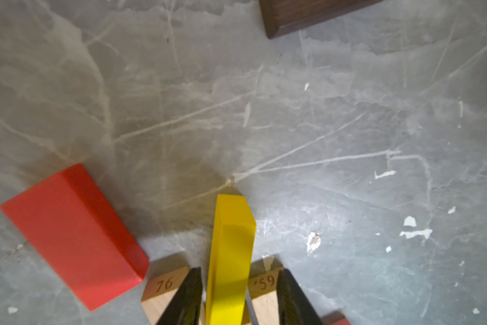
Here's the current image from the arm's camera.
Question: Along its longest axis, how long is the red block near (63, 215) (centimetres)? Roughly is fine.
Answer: 6 cm.

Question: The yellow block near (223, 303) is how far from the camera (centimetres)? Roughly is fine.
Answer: 9 cm.

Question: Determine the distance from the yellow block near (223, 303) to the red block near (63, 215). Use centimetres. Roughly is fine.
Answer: 8 cm.

